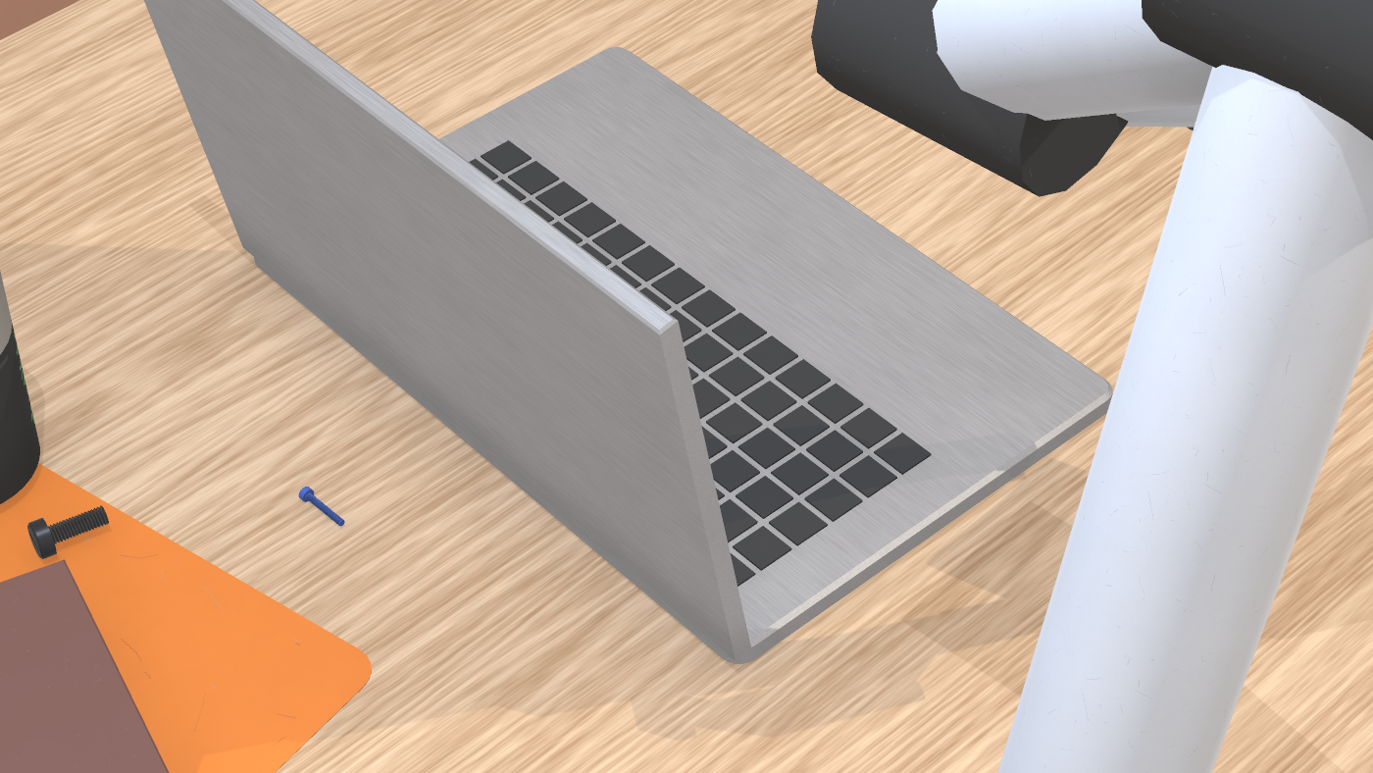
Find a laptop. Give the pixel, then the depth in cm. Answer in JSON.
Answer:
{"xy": [588, 372], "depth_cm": 95.9}

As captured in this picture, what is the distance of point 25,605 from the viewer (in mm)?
1036

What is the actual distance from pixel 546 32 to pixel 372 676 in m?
0.40

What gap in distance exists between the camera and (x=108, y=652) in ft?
3.34

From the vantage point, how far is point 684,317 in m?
1.16

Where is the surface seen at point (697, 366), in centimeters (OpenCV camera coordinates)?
(0.5, -0.8, 114.1)

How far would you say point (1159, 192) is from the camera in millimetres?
1240

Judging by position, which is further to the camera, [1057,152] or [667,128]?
[667,128]

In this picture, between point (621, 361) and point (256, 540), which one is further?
point (256, 540)

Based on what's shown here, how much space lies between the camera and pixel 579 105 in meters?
1.26

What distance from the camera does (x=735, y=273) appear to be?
46.57 inches

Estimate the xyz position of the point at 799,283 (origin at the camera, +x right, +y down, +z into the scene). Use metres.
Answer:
(0.048, -0.044, 1.179)

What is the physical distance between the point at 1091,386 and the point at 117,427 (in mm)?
395

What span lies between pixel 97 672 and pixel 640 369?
0.25m

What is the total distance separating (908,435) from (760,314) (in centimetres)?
9.1

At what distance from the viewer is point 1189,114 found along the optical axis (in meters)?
0.81

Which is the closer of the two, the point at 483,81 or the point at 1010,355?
the point at 1010,355

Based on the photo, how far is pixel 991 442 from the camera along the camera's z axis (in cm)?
111.0
